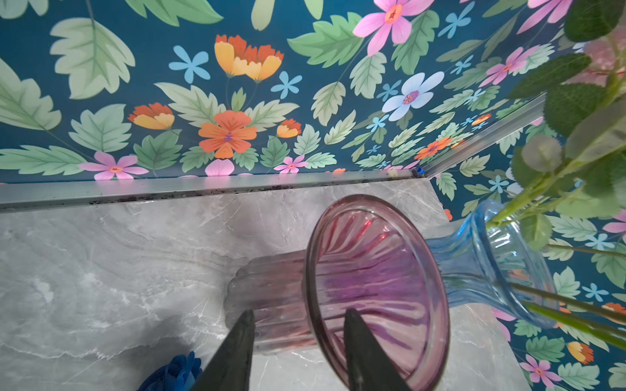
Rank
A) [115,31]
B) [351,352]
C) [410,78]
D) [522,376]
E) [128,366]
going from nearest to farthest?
[351,352] → [115,31] → [128,366] → [410,78] → [522,376]

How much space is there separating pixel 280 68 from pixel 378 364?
23.0 centimetres

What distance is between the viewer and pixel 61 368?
190mm

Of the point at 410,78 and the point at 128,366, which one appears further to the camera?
the point at 410,78

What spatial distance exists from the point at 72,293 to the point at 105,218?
0.243ft

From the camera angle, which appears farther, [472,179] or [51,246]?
[472,179]

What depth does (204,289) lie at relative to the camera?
0.263 meters

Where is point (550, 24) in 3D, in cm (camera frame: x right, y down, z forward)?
(31.5, -20.4, 27.5)

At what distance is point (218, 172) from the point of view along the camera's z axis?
0.335m

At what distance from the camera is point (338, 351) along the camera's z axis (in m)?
0.096

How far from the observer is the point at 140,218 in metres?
0.262

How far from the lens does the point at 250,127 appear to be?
0.905 feet

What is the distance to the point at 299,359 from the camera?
281 millimetres

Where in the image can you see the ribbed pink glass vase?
(376, 264)

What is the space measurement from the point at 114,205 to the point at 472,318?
0.669 metres

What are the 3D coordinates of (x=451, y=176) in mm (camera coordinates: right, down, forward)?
(427, -57, 615)

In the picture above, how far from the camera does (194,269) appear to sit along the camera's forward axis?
0.267 metres

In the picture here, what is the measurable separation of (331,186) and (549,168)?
0.983ft
